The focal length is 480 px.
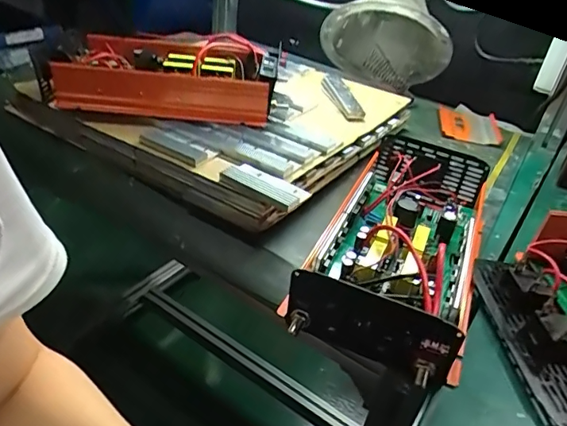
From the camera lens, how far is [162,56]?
634mm

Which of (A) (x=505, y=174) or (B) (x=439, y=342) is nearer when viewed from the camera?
(B) (x=439, y=342)

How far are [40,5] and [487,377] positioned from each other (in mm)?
2492

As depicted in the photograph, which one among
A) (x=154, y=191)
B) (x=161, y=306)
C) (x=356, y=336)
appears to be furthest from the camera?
(x=161, y=306)

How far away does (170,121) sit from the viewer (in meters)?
0.569

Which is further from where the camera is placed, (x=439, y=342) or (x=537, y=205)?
(x=537, y=205)

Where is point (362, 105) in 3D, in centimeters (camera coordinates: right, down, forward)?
(10.9, -14.8, 65.9)

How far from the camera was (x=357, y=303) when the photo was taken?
358 millimetres

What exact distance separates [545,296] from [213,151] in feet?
1.173

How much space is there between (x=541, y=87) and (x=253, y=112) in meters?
0.444

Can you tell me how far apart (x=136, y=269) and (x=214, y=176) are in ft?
3.336

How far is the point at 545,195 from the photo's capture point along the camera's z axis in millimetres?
632

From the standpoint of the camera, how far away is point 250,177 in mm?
487

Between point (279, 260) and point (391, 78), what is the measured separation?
42.2 centimetres

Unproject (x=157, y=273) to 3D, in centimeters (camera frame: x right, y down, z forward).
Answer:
(-30.3, 14.6, 115.3)

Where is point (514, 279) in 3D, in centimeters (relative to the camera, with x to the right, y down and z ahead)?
(21.3, 6.1, 44.3)

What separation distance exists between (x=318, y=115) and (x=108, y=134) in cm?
31.0

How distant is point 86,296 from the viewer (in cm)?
145.2

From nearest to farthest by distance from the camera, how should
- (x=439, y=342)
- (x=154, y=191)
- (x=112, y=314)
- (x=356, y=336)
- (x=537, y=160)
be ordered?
(x=439, y=342) → (x=356, y=336) → (x=154, y=191) → (x=537, y=160) → (x=112, y=314)

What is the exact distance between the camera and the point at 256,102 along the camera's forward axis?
22.85 inches

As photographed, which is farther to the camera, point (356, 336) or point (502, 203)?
point (502, 203)

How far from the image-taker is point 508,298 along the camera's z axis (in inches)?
17.23

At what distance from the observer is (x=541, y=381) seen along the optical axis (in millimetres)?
374
